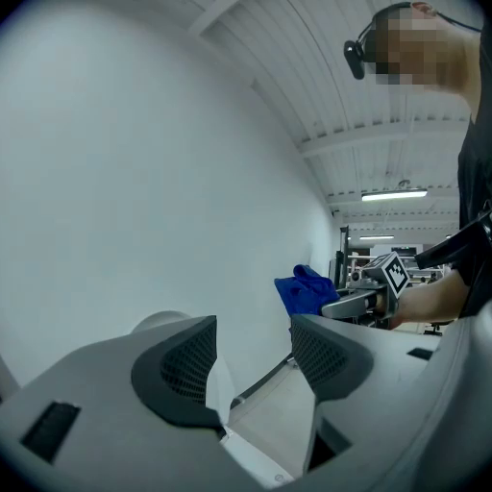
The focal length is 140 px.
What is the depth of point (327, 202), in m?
2.894
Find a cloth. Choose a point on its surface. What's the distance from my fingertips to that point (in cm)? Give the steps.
Where the fingertips would meet: at (266, 310), depth ~ 11.0 cm
Cloth: at (306, 287), depth ~ 22.2 cm
Forward = object depth - fingertip depth = 22.2 - 11.0 = 11.2 cm
Right of the fingertips ~ 7.2 cm
Down from the fingertips ~ 1.7 cm
Total distance = sqrt(forward**2 + right**2 + down**2) = sqrt(11.2**2 + 7.2**2 + 1.7**2) = 13.4 cm
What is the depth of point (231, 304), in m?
0.628
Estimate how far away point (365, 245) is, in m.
3.813
